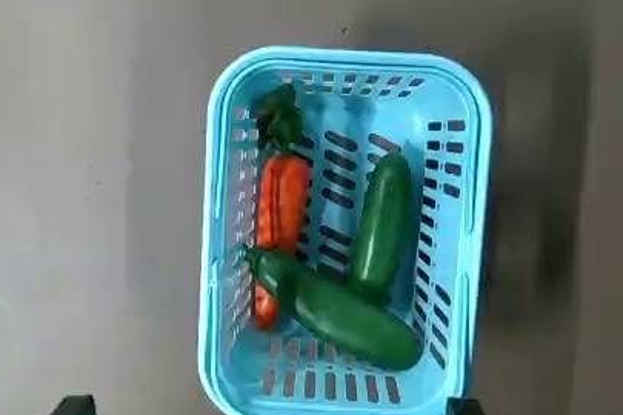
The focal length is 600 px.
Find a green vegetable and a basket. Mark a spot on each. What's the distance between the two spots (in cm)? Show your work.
Green vegetable: at (362, 329), depth ≈ 50.8 cm
Basket: at (369, 103), depth ≈ 56.2 cm
Offset across the image ≈ 20.1 cm
Depth offset = 56.2 - 50.8 = 5.4 cm
Straight-line distance = sqrt(offset across the image^2 + depth offset^2) = sqrt(20.1^2 + 5.4^2) = 20.8 cm
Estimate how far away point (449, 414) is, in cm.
13.7
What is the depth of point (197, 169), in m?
0.574
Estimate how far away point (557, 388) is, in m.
0.590
